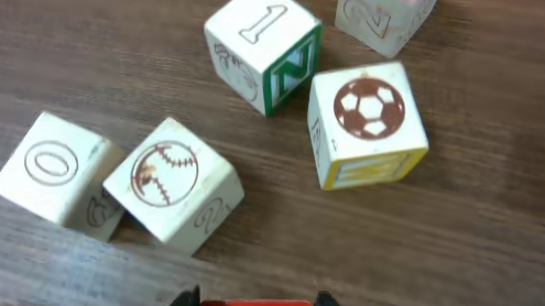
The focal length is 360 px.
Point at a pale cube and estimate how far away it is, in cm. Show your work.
Location: (262, 31)
Endpoints: (223, 7), (305, 80)
Apparent span = √((305 - 223)² + (80 - 7)²) = 110 px
True span ≈ 4.3 cm
Distance = focal length · true span / apparent span = 360 · 4.3 / 110 = 14.1 cm
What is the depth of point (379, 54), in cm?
15.8
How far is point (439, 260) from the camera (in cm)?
12.7
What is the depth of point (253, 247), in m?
0.134
